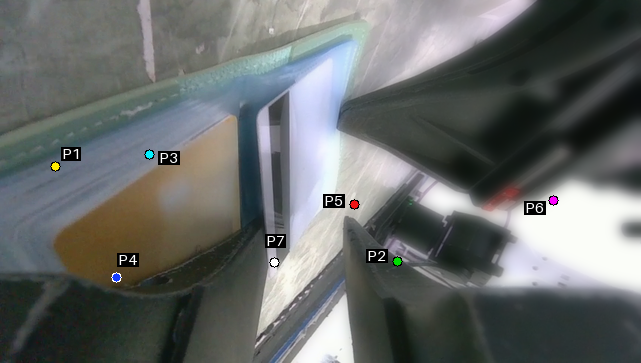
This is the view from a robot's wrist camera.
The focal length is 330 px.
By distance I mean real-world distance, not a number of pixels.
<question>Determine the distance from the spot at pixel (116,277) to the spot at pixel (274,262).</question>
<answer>0.075 m</answer>
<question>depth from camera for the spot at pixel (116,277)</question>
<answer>0.082 m</answer>
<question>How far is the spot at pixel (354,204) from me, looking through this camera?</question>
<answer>0.293 m</answer>
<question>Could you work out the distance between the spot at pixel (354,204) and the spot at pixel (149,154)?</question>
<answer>0.226 m</answer>
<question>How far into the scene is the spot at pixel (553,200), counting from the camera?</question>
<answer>0.617 m</answer>
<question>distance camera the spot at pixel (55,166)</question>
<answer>0.065 m</answer>
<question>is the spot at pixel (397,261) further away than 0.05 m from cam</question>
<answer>yep</answer>
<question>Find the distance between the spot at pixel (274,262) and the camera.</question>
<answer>0.149 m</answer>
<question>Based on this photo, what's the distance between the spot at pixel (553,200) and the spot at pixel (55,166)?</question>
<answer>0.746 m</answer>
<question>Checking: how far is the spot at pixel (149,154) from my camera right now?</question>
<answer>0.081 m</answer>
